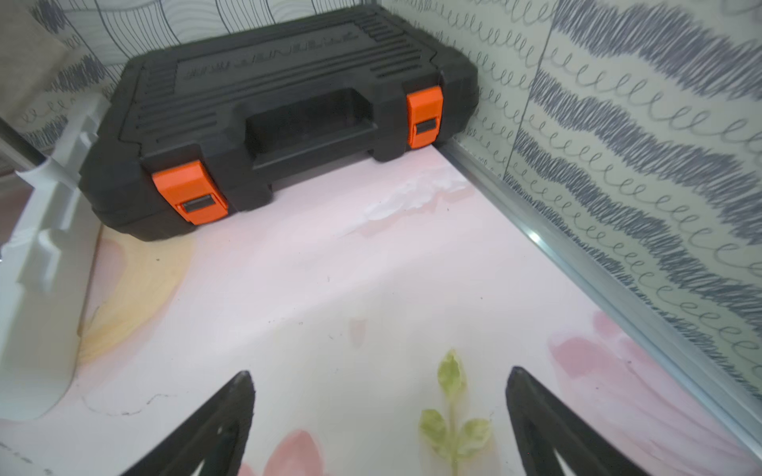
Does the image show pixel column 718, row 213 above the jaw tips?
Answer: Yes
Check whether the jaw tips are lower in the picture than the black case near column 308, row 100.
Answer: Yes
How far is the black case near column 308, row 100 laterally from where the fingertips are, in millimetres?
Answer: Left by 70 mm
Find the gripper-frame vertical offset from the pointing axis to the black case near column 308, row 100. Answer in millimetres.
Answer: Up by 81 mm
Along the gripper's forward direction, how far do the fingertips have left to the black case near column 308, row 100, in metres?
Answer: About 0.222 m
